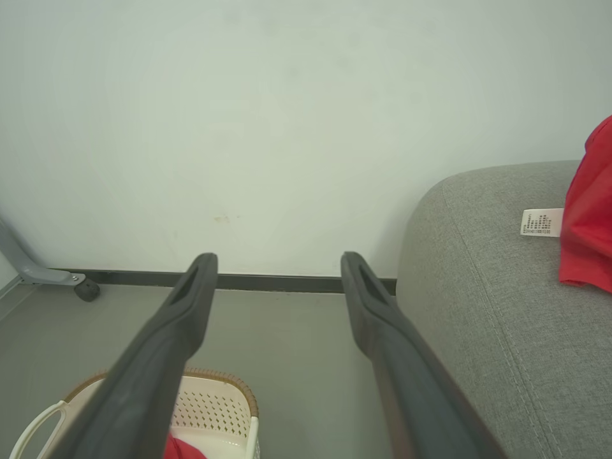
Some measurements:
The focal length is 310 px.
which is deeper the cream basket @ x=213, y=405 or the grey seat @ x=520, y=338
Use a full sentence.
Of the cream basket @ x=213, y=405 and the grey seat @ x=520, y=338, the one sitting further away is the cream basket.
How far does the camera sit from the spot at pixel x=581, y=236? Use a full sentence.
The picture puts the spot at pixel x=581, y=236 at a depth of 0.237 metres.
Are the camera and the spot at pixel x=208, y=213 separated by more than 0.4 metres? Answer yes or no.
Yes
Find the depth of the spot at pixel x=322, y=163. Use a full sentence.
Looking through the camera, the spot at pixel x=322, y=163 is about 0.553 metres away.
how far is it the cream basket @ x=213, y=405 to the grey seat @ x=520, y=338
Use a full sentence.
Measured in 3D, the distance from the cream basket @ x=213, y=405 to the grey seat @ x=520, y=338 is 0.416 metres.
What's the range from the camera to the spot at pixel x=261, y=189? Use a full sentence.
The spot at pixel x=261, y=189 has a depth from the camera of 0.600 metres.
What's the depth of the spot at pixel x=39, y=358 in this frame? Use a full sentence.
The picture puts the spot at pixel x=39, y=358 at a depth of 0.646 metres.
